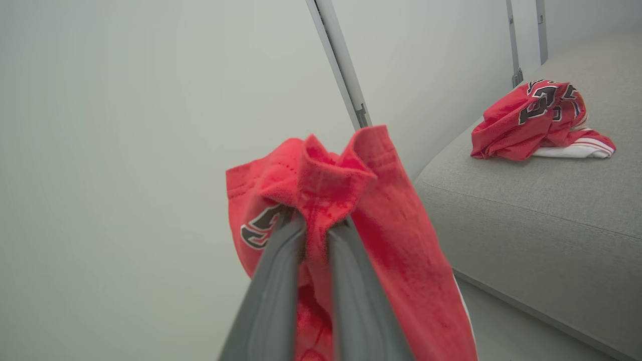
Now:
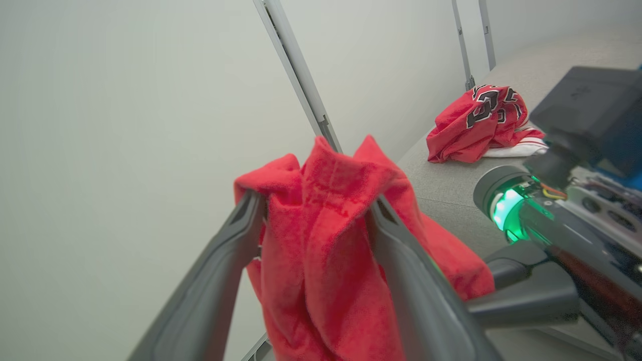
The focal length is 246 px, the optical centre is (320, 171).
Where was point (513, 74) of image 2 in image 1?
[569, 69]
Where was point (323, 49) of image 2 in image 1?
[366, 37]
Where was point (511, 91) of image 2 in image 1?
[571, 88]
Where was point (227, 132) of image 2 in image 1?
[270, 117]
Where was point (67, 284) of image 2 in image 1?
[123, 247]
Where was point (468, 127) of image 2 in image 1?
[520, 123]
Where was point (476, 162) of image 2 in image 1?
[525, 160]
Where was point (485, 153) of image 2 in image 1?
[535, 152]
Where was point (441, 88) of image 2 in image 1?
[486, 81]
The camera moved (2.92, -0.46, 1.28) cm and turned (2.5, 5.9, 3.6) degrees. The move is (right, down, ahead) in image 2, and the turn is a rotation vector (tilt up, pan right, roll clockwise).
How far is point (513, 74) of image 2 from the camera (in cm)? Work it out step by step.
Same point in image 1: (569, 69)
Lens distortion: too large to triangulate
Estimated depth ≈ 78.8 cm
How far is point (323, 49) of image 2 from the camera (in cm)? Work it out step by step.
Same point in image 1: (366, 37)
Lens distortion: small
Without the rotation = (366, 37) rotated by (-2.5, -5.9, -3.6) degrees = (332, 50)
Parallax in x = 332 − 323 = 9 px, too small to triangulate
Estimated depth ≈ 78.5 cm
